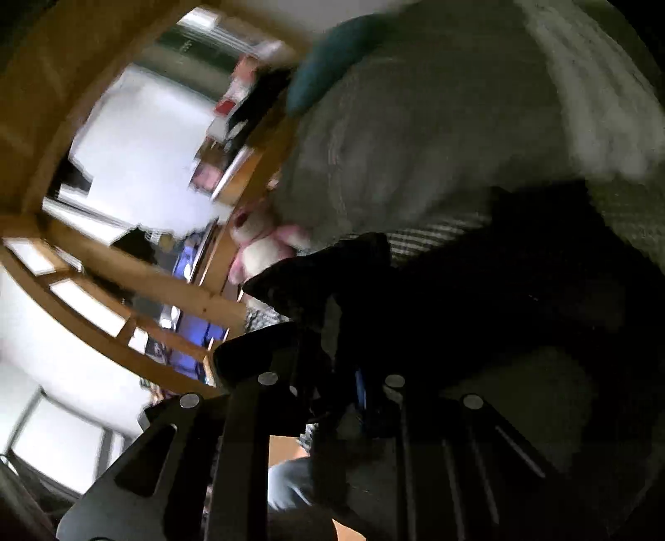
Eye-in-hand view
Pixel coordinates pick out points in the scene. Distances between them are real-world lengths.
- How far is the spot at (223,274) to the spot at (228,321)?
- 16.1 cm.
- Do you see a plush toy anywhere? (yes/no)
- Yes.
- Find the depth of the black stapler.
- The camera can't see the black stapler from here.
